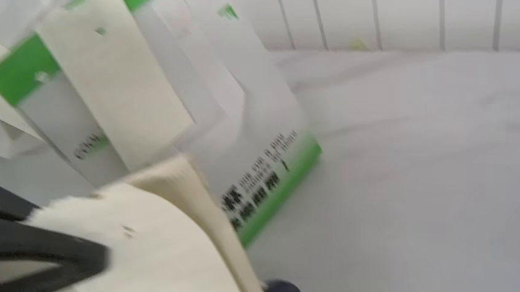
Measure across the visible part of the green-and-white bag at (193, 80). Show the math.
Actual size ~ 19.1 cm
Edge pixels: (91, 183), (249, 25)
Size in the image = sqrt((249 - 91)**2 + (183 - 25)**2) = 223 px
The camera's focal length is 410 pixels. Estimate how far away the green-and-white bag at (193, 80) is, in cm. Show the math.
Distance from the camera = focal length * actual size / size in the image = 410 * 19.1 / 223 = 35.1 cm
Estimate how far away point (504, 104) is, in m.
0.419
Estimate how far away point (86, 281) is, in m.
0.187
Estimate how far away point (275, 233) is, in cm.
42.7
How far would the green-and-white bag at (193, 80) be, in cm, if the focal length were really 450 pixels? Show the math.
Distance from the camera = focal length * actual size / size in the image = 450 * 19.1 / 223 = 38.5 cm
